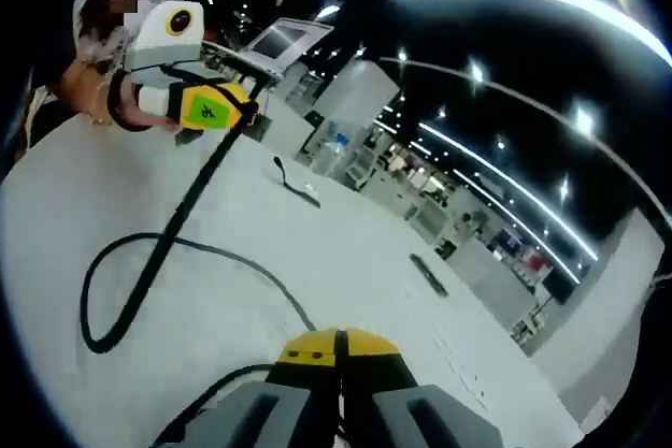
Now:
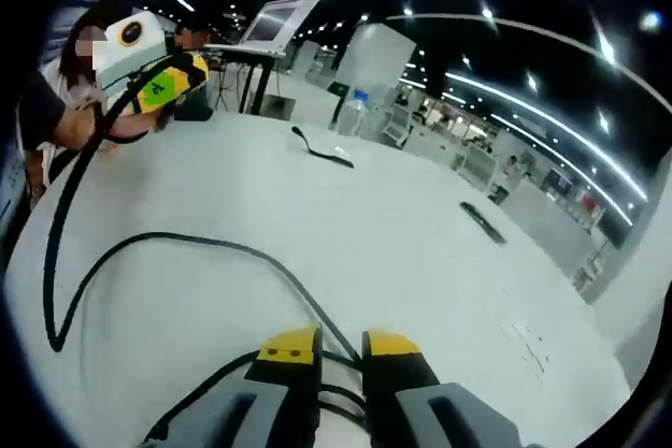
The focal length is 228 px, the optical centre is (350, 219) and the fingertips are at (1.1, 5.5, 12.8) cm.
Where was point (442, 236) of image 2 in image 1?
[392, 281]
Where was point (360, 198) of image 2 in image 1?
[325, 237]
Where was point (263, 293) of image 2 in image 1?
[258, 310]
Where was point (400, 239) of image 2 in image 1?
[356, 279]
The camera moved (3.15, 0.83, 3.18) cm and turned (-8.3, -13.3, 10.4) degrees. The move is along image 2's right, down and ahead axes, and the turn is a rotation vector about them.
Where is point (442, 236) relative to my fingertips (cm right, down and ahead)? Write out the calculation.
In image 1: (392, 281)
Lens distortion: too large to triangulate
Estimated depth ≈ 33.7 cm
Right of the camera ≈ 14.5 cm
Down from the camera ≈ 2.7 cm
From the fingertips = (right, down, depth) - fingertips = (14.5, 2.7, 33.7) - (1.1, 5.5, 12.8) = (13.4, -2.8, 20.9) cm
If I closed now, would that point be between the fingertips? no
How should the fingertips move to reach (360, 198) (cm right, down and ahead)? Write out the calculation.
In image 1: (325, 237)
Lens distortion: small
With the camera's turn undone = (325, 237) rotated by (8.3, 13.3, -10.4) degrees = (379, 203)
Parallax in x = 379 - 360 = 19 px
Pixels from centre = 379 - 350 = 29 px
Depth = (focal length * move right - pixels from centre * move ahead) / parallax = (228 * 3.15 - 29 * 3.18) / 19 = (718.2 - 92.22) / 19 = 625.98 / 19 = 32.9 cm
Right of the camera = (x - centre x) * depth / focal length = (360 - 350) * 32.9 / 228 = 1.4 cm
Down from the camera = (y - centre y) * depth / focal length = (198 - 219) * 32.9 / 228 = -3.0 cm
From the fingertips = (right, down, depth) - fingertips = (1.4, -3.0, 32.9) - (1.1, 5.5, 12.8) = (0.3, -8.5, 20.1) cm
If I closed now, would that point be between the fingertips? no
